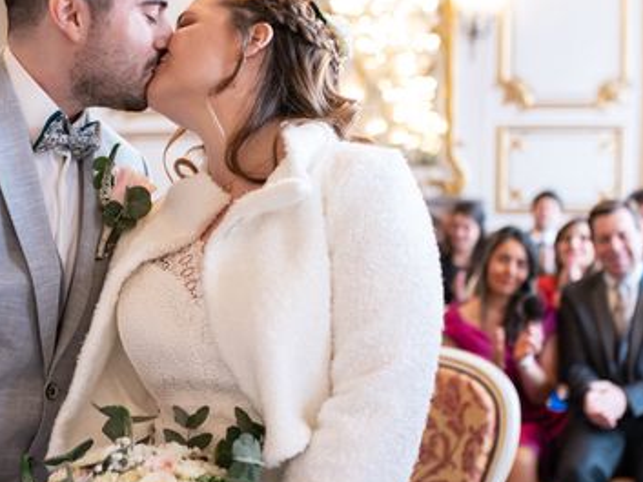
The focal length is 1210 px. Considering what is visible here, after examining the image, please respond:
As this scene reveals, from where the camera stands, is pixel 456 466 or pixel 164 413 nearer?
pixel 164 413

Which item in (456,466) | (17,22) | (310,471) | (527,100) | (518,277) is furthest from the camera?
(527,100)

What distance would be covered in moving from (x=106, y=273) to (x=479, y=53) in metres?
6.97

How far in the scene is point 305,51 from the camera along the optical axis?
171cm

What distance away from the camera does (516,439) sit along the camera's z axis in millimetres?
2779

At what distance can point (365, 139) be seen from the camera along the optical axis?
69.4 inches

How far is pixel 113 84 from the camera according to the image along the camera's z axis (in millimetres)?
1785

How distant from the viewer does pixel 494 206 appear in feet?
28.0

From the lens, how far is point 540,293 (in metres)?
5.08

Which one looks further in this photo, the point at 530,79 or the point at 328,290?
the point at 530,79

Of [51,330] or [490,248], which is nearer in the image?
[51,330]

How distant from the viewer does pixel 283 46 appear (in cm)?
171

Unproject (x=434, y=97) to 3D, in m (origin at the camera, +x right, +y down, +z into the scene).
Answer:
(0.78, -1.00, 8.48)

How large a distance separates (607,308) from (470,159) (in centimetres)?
400

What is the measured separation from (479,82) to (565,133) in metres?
0.69

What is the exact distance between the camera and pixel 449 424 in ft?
9.21

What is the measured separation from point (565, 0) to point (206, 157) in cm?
716

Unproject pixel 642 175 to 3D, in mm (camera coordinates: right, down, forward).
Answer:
(2188, -446, 8445)

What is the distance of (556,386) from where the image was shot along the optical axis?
468cm

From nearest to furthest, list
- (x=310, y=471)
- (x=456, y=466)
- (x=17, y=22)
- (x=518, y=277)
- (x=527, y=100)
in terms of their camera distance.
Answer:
(x=310, y=471) → (x=17, y=22) → (x=456, y=466) → (x=518, y=277) → (x=527, y=100)

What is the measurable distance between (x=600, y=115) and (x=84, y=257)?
7.09 meters

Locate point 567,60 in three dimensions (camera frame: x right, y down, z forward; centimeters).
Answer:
(170, -125, 853)

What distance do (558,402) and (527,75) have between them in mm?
4418
